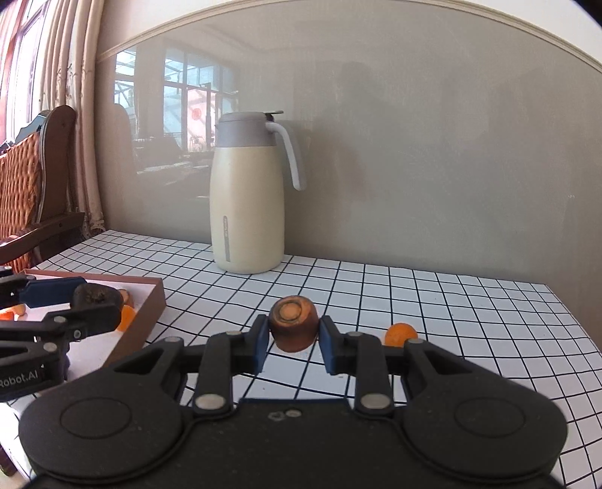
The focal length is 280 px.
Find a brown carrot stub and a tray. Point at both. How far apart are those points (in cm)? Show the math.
Brown carrot stub: pixel (294, 327), depth: about 13.7 cm
Tray: pixel (150, 296), depth: about 32.4 cm
Offset in the image plane: about 18.5 cm
Depth offset = 32.4 - 13.7 = 18.7 cm
Distance = sqrt(offset in the image plane^2 + depth offset^2) = sqrt(18.5^2 + 18.7^2) = 26.3 cm
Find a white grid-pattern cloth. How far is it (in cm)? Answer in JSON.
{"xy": [451, 320], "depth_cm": 35.6}
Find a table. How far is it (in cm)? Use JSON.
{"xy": [432, 307], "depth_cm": 38.9}
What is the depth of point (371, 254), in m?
0.54
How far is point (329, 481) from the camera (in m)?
0.04
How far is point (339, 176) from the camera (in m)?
0.51
